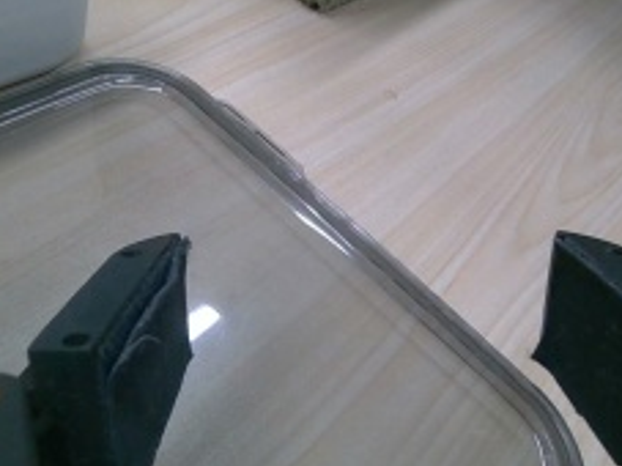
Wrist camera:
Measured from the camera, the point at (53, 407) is 2.6 in away.
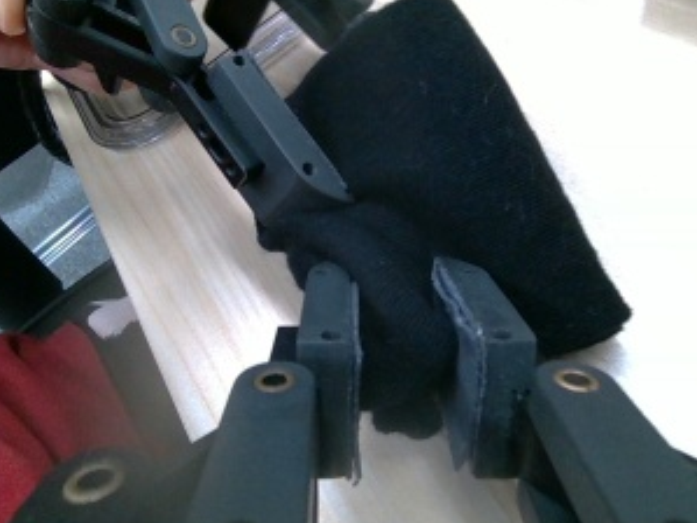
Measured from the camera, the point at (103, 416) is 9.1 in away.
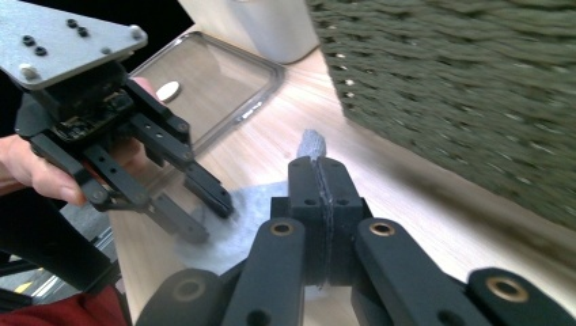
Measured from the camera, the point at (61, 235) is 16.5 in away.
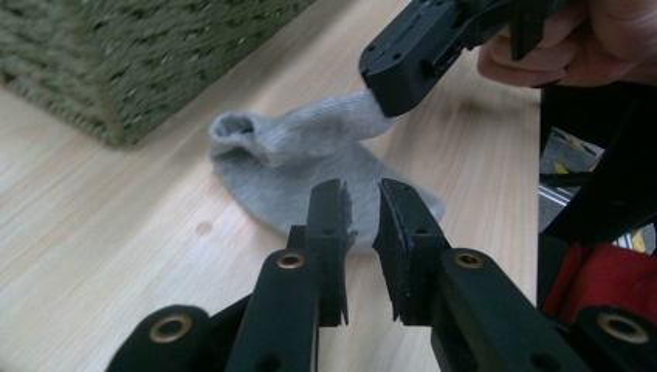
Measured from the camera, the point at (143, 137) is 6.1 in away.
